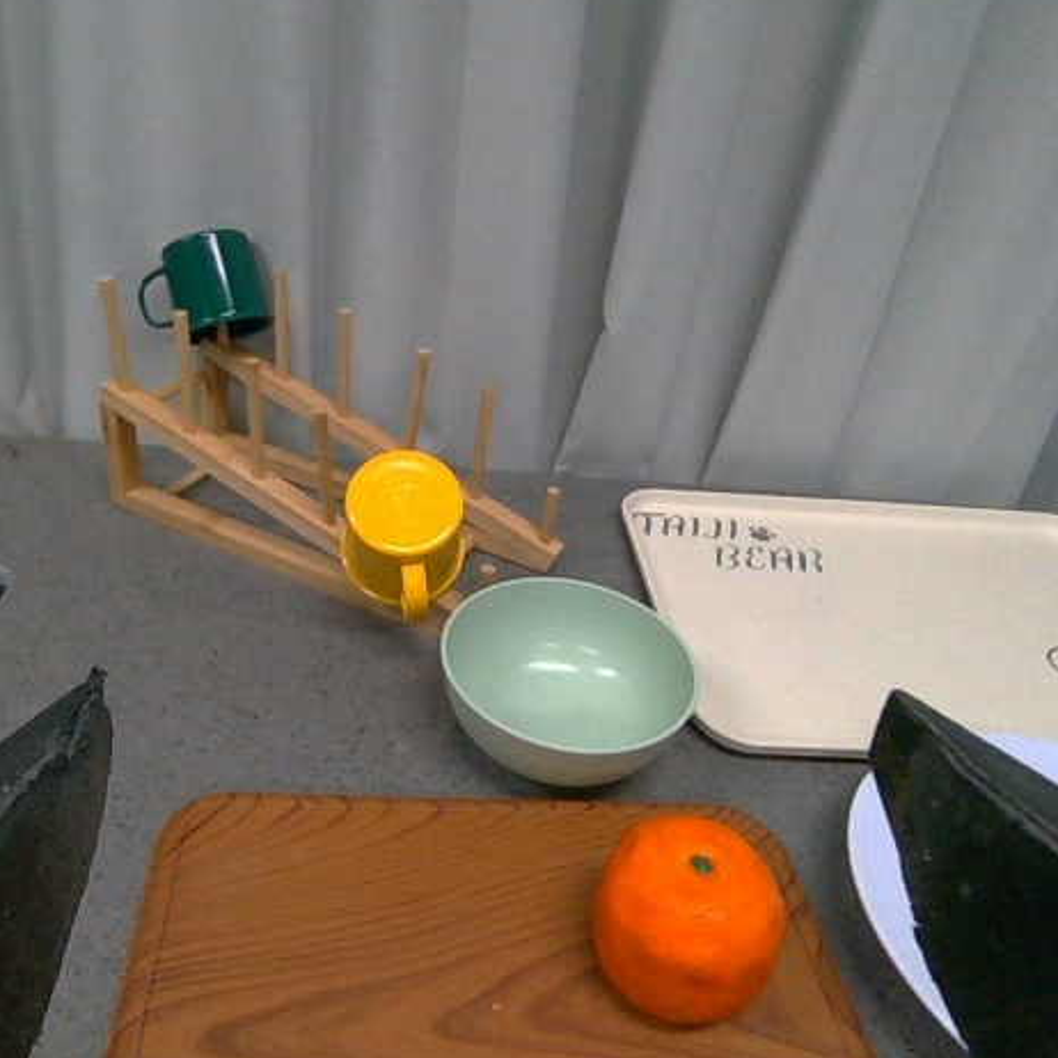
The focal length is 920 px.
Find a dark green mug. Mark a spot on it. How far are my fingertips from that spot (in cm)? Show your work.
Where the fingertips would meet: at (492, 715), depth ≈ 10.2 cm
Dark green mug: at (214, 282), depth ≈ 67.1 cm
Ahead = object depth - fingertip depth = 67.1 - 10.2 = 56.9 cm
Right of the fingertips ≈ -14.7 cm
Down from the fingertips ≈ -21.5 cm
Distance = sqrt(ahead^2 + right^2 + down^2) = sqrt(56.9^2 + (-14.7)^2 + (-21.5)^2) = 62.6 cm
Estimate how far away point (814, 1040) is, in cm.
37.1
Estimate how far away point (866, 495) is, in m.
0.773
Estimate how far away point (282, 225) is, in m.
0.680
